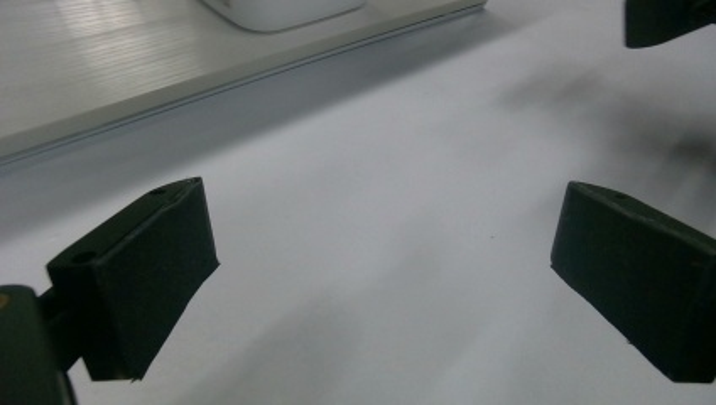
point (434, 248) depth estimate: 6.7 inches.
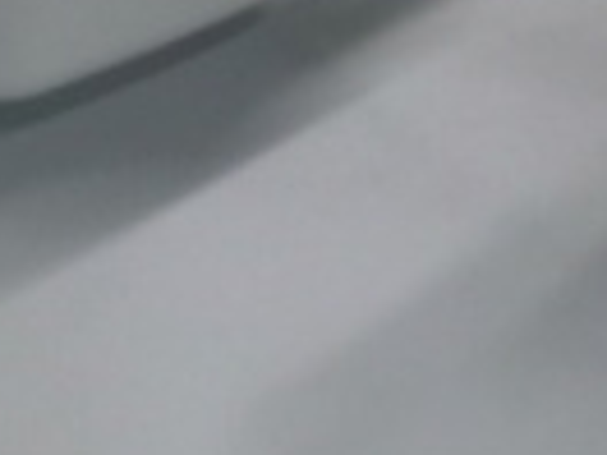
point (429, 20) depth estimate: 11.7 inches.
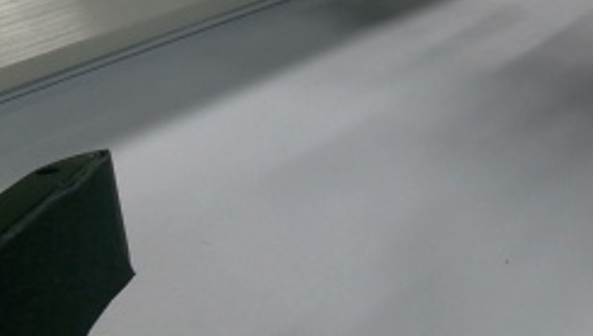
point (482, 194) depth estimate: 7.5 inches.
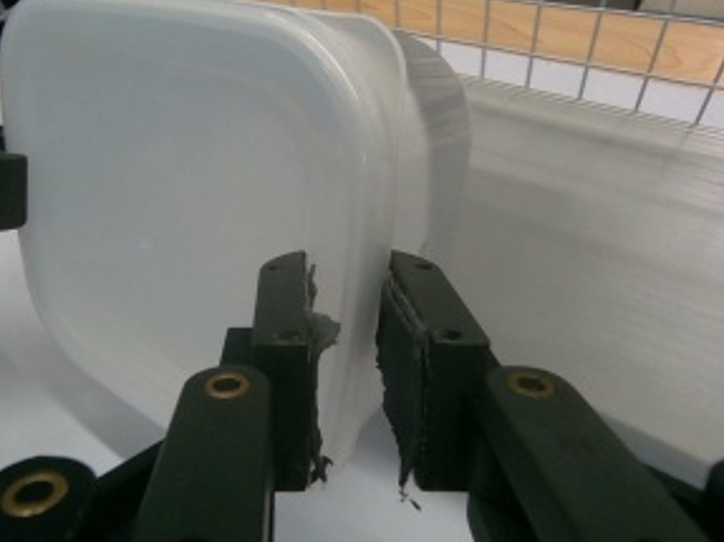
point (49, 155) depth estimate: 6.2 inches.
